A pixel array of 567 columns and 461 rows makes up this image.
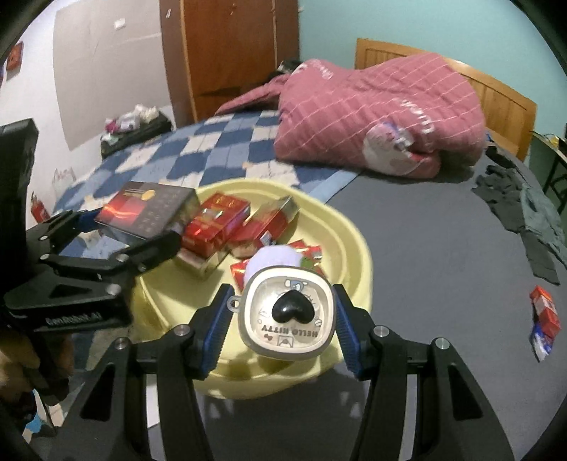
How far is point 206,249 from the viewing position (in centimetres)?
22.6

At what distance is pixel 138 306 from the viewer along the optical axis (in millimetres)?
192

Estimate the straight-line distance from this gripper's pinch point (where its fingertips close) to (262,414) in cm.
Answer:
11.9

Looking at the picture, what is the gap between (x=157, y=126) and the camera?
1.07m

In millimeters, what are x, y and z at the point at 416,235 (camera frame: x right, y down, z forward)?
(207, 2, 289)

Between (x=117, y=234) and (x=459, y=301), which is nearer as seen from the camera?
(x=117, y=234)

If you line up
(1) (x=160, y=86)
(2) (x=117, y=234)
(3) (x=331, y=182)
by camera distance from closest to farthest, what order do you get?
(2) (x=117, y=234)
(3) (x=331, y=182)
(1) (x=160, y=86)

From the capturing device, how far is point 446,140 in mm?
310

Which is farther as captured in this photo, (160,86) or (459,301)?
(160,86)

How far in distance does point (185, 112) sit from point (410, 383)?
1695mm

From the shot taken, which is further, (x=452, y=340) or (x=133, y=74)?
(x=133, y=74)

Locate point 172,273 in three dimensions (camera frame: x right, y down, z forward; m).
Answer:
(-0.133, 0.048, 0.244)

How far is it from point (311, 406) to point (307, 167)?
0.41 meters

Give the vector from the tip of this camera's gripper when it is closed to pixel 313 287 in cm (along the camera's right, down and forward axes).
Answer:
(1.4, -1.2, -3.1)

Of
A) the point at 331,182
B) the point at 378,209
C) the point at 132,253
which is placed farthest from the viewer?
the point at 331,182

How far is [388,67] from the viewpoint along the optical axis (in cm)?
43.1

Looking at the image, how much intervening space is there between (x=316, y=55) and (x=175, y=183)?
188.0 cm

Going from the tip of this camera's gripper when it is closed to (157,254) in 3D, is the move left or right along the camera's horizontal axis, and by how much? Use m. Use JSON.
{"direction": "left", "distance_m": 0.076}

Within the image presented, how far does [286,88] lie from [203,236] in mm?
546

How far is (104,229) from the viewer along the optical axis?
0.442 feet

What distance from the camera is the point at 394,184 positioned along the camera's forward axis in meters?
0.39

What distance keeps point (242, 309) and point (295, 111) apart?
0.40m

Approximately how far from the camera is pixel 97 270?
0.09 m

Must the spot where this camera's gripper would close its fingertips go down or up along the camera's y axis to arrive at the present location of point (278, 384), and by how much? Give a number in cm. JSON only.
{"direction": "down", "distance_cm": 7.6}

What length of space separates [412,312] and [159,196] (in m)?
0.27

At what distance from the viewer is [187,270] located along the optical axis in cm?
24.2

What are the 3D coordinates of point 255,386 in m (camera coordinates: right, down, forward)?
(-0.019, 0.113, 0.134)
